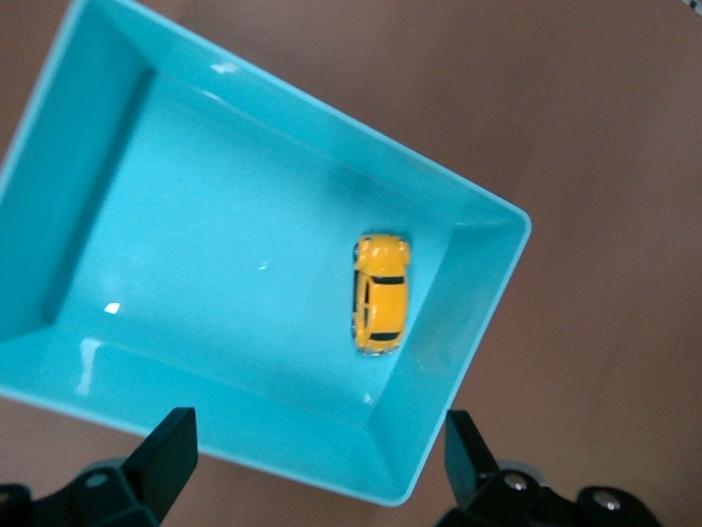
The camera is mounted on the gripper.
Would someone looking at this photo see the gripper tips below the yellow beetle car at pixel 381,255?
yes
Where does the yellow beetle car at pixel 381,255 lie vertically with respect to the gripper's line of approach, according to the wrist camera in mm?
44 up
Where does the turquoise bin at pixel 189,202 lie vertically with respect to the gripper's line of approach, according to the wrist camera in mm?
89 up
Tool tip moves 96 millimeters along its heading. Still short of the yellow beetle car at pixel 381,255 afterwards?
yes
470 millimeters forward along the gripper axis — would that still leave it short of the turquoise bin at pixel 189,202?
no
